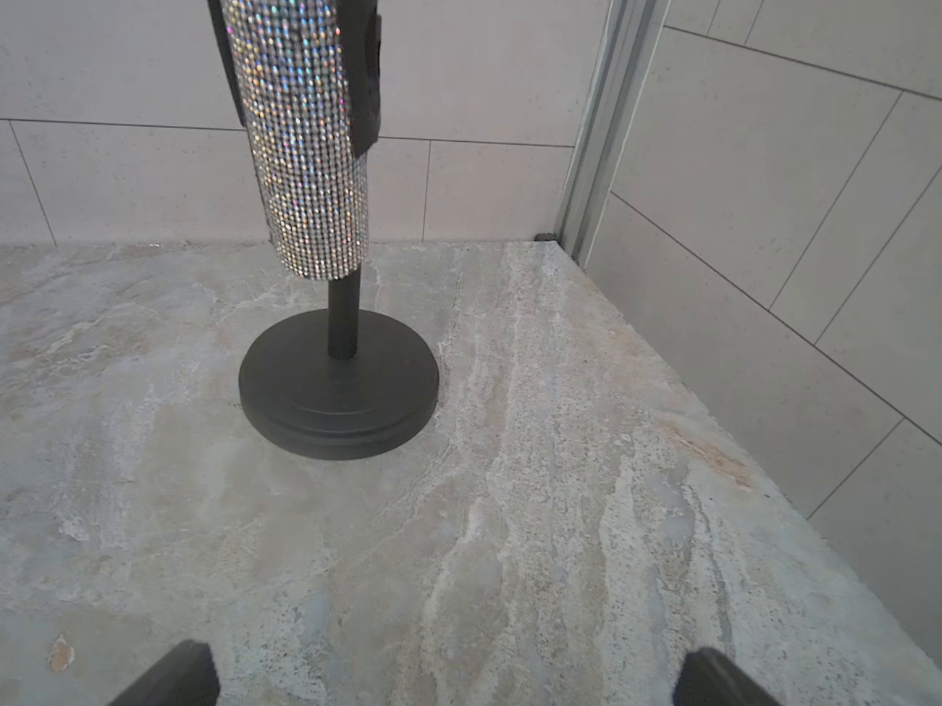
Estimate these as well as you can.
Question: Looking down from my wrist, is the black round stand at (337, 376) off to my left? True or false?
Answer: True.

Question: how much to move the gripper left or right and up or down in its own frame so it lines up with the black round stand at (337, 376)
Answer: Shift 64 millimeters to the left and 32 millimeters down.

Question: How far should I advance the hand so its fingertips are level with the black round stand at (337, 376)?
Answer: 187 millimeters in the pointing direction.

